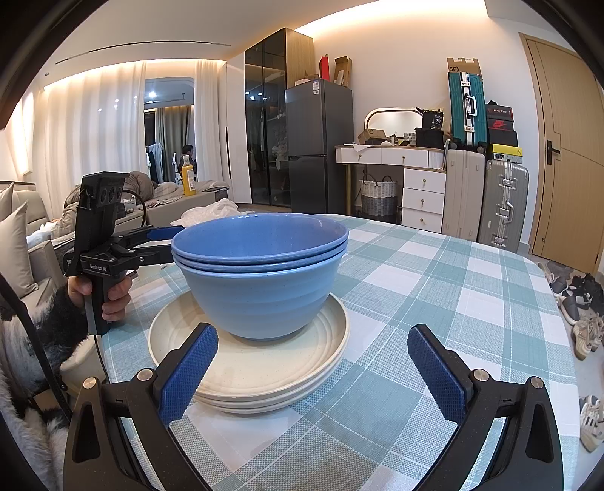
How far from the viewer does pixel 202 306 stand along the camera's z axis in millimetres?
197

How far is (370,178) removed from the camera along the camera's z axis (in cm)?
230.9

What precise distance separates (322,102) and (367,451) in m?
2.570

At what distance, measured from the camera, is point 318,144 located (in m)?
2.216

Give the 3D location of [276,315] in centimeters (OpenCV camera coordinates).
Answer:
(-3.1, 4.6, 19.2)

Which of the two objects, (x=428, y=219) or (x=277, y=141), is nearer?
(x=428, y=219)

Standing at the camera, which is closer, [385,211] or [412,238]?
[412,238]

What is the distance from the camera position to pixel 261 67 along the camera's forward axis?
2535 millimetres

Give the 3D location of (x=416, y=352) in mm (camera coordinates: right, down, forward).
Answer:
(49, 42, 94)

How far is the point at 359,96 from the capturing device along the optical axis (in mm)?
2169

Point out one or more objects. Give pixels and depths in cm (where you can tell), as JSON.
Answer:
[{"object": "checked tablecloth", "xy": [434, 302], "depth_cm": 31.7}, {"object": "sofa", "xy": [45, 260]}]

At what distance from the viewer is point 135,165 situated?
7.894ft

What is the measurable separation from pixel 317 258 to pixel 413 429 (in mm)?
172

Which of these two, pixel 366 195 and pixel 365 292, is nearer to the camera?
pixel 365 292

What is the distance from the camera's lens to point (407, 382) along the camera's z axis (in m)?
0.199

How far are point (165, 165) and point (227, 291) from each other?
17.101ft

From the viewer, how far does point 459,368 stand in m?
0.067

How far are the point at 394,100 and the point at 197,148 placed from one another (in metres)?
3.081
